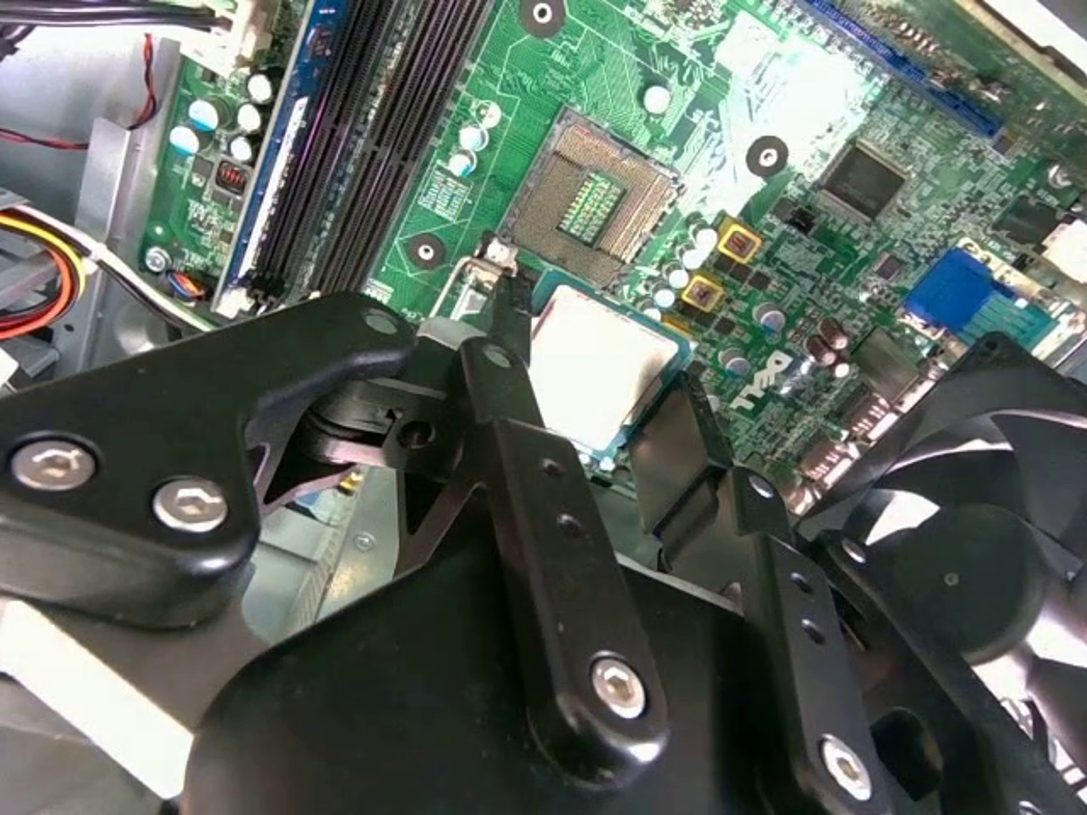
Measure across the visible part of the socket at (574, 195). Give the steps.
Real size ≈ 4.0 cm
Edge pixels: (531, 170), (647, 237)
Size in the image = √((647 - 531)² + (237 - 170)²) = 134 px
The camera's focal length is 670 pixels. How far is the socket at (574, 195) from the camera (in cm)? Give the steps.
Distance from the camera = focal length · real size / size in the image = 670 · 4.0 / 134 = 20.0 cm
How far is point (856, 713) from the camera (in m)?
0.076
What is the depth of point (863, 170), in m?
0.194
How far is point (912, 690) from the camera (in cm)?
9.7
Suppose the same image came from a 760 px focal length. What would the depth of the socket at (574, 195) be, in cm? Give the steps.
Distance from the camera = focal length · real size / size in the image = 760 · 4.0 / 134 = 22.7 cm
